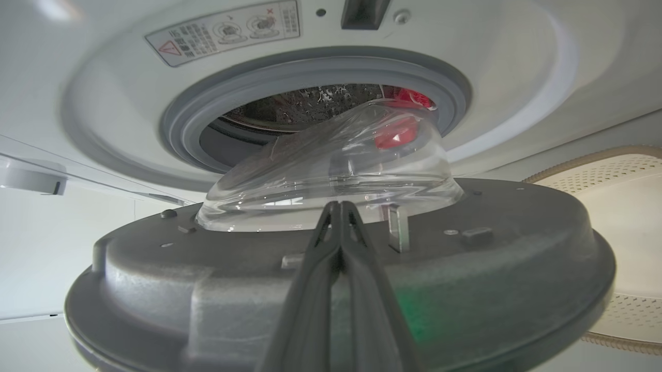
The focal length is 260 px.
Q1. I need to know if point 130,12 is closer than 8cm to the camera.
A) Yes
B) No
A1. B

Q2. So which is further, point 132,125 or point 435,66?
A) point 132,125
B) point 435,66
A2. A

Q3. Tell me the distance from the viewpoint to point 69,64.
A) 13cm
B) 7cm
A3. A

